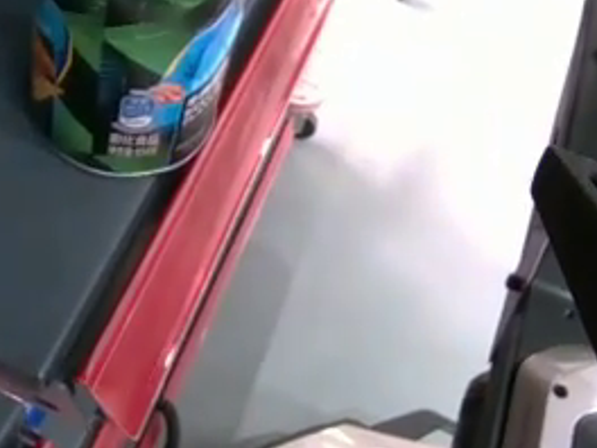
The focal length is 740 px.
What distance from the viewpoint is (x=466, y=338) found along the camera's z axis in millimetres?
1323

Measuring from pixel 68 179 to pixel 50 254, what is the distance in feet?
0.095

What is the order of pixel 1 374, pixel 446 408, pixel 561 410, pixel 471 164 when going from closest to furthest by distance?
pixel 1 374 < pixel 561 410 < pixel 446 408 < pixel 471 164

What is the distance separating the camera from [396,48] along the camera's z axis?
1.620 m

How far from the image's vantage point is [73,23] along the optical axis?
19.5 centimetres

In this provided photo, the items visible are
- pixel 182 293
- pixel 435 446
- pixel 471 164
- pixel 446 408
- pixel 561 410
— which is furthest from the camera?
pixel 471 164

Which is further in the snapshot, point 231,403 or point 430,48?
point 430,48

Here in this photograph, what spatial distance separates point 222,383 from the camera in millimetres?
1140

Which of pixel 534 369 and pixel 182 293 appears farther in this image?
pixel 534 369

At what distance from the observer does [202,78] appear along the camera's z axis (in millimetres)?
224

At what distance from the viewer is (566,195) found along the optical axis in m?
0.129

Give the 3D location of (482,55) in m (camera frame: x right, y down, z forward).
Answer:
(0.394, -0.368, 1.689)

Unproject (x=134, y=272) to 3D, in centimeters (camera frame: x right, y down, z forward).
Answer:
(-5.4, 1.6, 23.9)

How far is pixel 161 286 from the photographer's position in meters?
0.243

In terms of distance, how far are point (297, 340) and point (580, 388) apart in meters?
0.833

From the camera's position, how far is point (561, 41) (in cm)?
178.2

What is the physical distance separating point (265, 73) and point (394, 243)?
109.1 centimetres

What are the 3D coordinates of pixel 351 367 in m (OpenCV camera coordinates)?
(0.080, 0.230, 1.225)

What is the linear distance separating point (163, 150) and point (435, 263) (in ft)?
3.858

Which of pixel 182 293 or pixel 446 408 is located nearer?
pixel 182 293

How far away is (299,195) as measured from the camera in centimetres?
135.7

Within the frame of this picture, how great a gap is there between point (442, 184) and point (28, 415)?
1.326 m

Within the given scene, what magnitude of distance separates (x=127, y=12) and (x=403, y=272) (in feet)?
3.914
